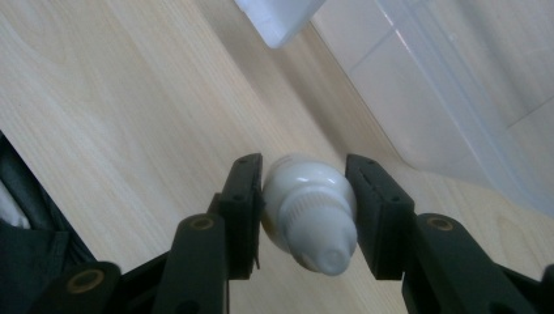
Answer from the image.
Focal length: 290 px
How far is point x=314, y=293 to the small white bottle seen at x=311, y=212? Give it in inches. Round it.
6 in
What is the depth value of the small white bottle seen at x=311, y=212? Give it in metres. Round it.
0.07 m
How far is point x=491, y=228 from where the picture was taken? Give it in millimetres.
199 mm
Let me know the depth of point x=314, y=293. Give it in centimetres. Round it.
20 cm
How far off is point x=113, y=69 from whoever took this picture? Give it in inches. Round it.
7 in
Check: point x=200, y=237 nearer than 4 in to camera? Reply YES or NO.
YES
